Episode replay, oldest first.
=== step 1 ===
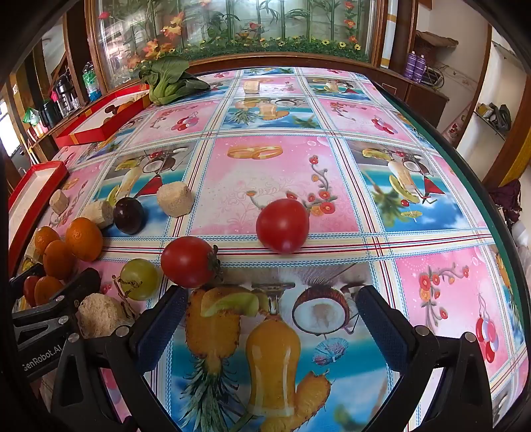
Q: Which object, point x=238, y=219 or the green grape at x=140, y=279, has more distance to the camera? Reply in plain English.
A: Point x=238, y=219.
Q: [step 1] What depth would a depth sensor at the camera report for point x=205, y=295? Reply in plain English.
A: 0.113 m or so.
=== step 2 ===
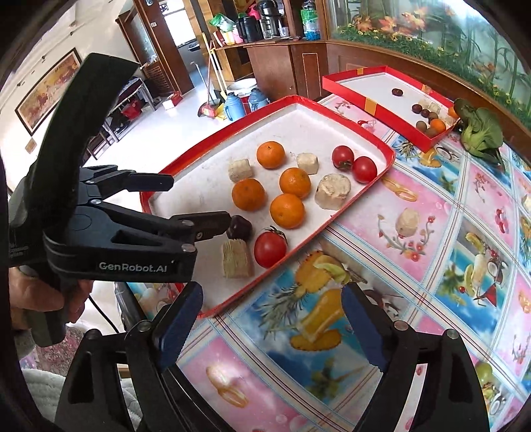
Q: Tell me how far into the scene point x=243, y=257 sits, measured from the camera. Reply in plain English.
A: Maybe 0.190 m.
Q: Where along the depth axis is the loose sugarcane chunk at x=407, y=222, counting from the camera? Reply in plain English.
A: 0.179 m or so.
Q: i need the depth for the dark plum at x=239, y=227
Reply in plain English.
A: It's roughly 0.202 m from the lens.
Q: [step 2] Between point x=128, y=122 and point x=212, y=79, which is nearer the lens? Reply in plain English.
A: That would be point x=212, y=79.
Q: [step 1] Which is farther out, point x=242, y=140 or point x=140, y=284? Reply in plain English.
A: Point x=242, y=140 is the farther one.
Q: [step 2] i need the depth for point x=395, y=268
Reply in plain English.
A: Somewhere near 0.180 m.
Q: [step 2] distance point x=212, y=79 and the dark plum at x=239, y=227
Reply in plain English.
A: I get 2.253 m.
